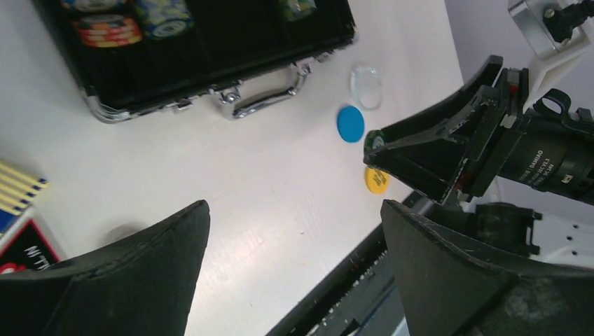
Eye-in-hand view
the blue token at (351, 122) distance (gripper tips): 285 mm
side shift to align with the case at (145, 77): 115 mm left
